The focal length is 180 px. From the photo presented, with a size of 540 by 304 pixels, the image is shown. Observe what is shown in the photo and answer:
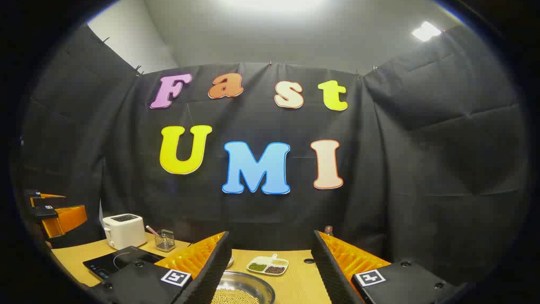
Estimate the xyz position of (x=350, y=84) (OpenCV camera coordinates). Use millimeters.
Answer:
(591, -579, 1089)

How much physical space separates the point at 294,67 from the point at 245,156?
0.841m

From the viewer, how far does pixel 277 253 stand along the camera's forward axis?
724 millimetres

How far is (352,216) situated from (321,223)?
187 millimetres

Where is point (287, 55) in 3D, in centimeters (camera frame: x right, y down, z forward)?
(25.2, -161.6, 213.8)

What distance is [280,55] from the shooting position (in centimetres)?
214.7

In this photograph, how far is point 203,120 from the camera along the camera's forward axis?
95.6 cm

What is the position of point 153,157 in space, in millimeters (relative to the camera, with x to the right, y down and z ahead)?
(-711, 24, 866)

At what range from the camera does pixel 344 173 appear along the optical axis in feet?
2.936

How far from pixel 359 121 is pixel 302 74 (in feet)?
1.803

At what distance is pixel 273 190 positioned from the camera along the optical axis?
867 millimetres

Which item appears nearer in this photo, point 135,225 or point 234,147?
point 135,225

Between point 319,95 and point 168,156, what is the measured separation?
1036 millimetres

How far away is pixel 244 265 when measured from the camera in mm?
574

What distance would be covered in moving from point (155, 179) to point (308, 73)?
129.6 cm

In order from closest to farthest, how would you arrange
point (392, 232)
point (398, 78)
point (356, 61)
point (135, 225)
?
point (135, 225) < point (392, 232) < point (398, 78) < point (356, 61)

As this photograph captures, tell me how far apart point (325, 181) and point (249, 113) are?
61.8 cm

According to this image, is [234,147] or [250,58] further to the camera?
[250,58]

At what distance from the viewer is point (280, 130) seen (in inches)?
37.88

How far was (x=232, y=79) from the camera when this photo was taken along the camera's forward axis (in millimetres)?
1057

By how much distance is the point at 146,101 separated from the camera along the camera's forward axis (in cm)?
93.6

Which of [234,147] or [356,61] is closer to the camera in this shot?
[234,147]

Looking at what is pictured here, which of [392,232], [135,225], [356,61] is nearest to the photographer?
[135,225]
